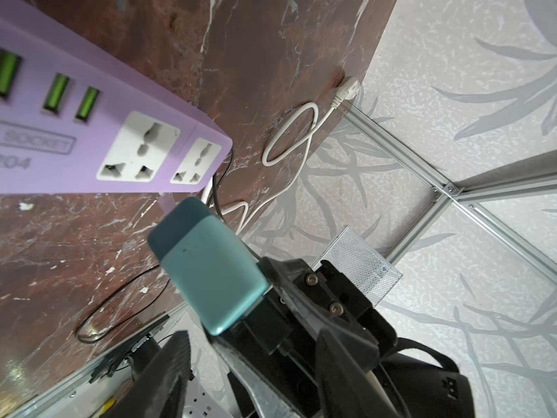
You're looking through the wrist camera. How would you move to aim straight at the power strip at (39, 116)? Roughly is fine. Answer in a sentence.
Adjust 3 inches left and 3 inches up.
